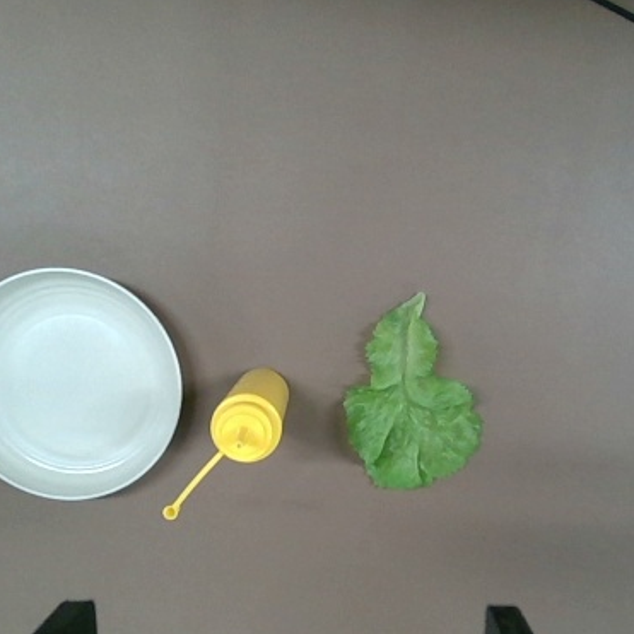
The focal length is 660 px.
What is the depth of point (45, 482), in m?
0.575
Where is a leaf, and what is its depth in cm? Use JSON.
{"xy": [414, 424], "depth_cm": 57.6}
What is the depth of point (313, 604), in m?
0.616
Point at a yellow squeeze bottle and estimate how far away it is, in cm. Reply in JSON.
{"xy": [246, 421], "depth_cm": 43.5}
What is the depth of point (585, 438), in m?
0.596
